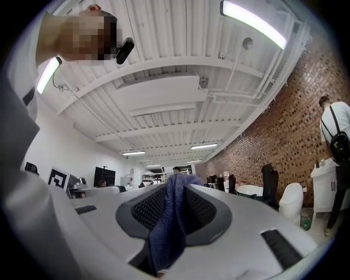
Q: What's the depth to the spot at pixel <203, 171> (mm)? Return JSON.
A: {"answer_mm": 5691}
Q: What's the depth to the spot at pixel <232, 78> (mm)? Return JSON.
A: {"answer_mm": 1296}
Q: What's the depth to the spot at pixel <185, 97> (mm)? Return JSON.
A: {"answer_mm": 1397}
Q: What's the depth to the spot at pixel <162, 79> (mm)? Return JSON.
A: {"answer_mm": 1074}
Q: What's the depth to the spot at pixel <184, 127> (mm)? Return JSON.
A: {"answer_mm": 2628}
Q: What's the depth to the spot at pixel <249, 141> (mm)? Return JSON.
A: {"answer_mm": 2240}
